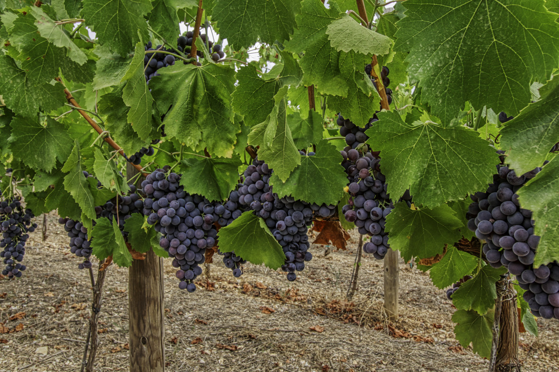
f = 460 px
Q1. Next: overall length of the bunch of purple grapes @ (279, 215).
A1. 183 millimetres

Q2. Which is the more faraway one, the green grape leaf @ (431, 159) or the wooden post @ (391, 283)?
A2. the wooden post

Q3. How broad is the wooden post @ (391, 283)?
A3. 79 millimetres

